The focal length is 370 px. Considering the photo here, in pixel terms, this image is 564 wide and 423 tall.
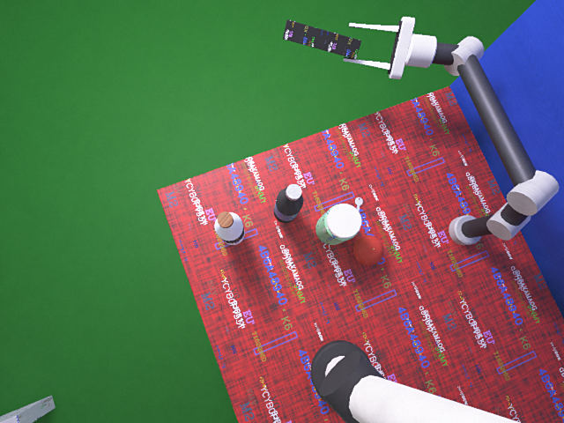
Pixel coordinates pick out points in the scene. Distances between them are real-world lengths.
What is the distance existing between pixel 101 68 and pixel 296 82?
3.357ft

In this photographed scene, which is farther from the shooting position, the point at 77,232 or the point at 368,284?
the point at 77,232

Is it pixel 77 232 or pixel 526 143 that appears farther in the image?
pixel 77 232

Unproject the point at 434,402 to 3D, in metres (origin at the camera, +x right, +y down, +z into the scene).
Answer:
(0.190, 0.236, 0.461)

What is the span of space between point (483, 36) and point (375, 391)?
224.4 centimetres

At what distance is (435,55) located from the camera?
2.648 feet

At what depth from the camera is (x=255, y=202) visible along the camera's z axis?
95.3cm

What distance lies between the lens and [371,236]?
0.90 metres

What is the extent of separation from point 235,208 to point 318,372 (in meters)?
0.44

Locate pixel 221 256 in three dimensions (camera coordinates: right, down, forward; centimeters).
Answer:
(-15.0, 11.1, 92.4)

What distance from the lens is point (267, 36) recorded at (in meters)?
2.04

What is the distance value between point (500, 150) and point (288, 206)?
16.86 inches

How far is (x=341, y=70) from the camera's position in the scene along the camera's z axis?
6.673 ft

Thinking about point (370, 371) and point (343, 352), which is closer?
point (370, 371)

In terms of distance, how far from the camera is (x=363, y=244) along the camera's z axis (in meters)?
0.89

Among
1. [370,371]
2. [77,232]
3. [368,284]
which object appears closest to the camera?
[370,371]

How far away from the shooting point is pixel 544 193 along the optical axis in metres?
0.66

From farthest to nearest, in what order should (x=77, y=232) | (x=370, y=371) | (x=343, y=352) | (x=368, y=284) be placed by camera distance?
(x=77, y=232)
(x=368, y=284)
(x=343, y=352)
(x=370, y=371)

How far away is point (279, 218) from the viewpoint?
2.949ft

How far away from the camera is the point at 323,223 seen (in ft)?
2.73

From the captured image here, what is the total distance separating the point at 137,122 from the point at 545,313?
1850 millimetres

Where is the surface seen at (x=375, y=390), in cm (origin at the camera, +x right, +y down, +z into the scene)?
(14.9, 28.4, 58.9)

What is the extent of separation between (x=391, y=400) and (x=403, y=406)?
3.6 cm
